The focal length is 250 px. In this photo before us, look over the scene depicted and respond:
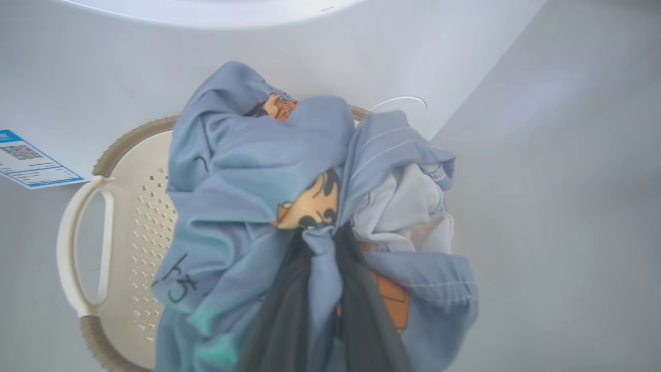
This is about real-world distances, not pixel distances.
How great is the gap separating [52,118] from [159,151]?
8.7 cm

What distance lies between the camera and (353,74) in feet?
0.861

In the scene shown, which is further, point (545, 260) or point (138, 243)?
point (545, 260)

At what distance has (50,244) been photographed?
11.70 inches

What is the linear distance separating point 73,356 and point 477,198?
1.834 feet

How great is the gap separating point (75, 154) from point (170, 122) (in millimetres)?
120

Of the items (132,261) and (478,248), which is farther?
(478,248)

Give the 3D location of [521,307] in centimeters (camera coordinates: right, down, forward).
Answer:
(26.9, 17.4, 34.5)

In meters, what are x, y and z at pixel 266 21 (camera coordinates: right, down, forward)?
(-0.047, -0.122, 0.192)

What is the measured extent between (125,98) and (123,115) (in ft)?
0.073

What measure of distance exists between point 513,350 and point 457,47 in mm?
377

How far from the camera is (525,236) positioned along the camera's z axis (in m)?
0.392

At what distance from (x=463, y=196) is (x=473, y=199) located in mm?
16

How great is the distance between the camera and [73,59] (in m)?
0.175

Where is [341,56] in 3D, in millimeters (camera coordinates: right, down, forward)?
(13, -117, 238)

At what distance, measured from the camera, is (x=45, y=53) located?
6.52 inches

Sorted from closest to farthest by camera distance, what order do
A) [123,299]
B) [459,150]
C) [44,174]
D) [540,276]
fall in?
[123,299] → [44,174] → [540,276] → [459,150]

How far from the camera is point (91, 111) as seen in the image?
0.220 m

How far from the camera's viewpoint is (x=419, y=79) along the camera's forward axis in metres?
0.294

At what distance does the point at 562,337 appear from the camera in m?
0.333

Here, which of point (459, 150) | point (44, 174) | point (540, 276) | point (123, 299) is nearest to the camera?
point (123, 299)

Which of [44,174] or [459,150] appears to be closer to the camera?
[44,174]

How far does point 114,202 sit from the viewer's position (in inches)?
8.97
